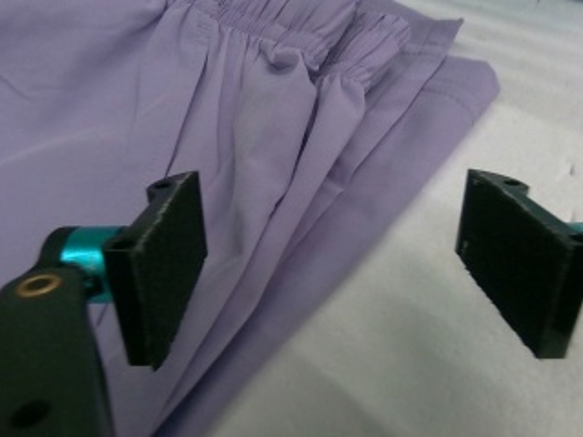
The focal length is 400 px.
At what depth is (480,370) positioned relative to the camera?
10.2 cm

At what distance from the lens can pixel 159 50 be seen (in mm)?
162

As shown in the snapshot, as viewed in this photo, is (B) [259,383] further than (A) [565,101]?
No

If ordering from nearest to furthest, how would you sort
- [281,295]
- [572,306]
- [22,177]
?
[572,306], [281,295], [22,177]

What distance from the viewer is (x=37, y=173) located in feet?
0.460

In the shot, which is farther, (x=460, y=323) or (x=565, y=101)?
(x=565, y=101)

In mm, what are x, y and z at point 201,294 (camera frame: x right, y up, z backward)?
(-24, -20, -106)

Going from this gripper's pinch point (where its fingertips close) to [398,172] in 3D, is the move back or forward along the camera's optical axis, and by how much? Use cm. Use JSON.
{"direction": "forward", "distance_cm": 2.4}

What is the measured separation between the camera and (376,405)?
101 millimetres

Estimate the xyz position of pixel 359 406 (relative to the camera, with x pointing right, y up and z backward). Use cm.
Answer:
(1.8, -4.8, -10.1)

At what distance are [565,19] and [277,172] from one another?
0.152 metres

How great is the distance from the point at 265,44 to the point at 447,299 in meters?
0.108

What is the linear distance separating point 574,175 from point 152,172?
140 mm

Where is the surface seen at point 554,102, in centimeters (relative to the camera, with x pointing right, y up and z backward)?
(9.8, 4.3, -14.5)

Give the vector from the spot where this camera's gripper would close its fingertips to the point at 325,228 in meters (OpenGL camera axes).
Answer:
(0.000, 0.003, -0.017)

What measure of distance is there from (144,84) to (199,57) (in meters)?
0.024

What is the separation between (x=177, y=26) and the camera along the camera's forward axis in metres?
0.163

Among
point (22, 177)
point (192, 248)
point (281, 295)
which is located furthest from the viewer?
point (22, 177)

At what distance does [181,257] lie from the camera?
0.087 meters

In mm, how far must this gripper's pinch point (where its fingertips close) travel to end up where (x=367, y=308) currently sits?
22

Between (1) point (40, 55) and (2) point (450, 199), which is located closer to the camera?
(2) point (450, 199)

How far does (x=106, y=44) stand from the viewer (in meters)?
0.158

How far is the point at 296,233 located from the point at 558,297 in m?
0.076

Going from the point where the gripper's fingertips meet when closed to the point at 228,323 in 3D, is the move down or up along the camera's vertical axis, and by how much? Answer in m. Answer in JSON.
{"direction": "down", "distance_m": 0.023}

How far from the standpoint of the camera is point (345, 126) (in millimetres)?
124

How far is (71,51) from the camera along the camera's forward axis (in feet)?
0.515

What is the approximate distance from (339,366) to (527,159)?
95 mm
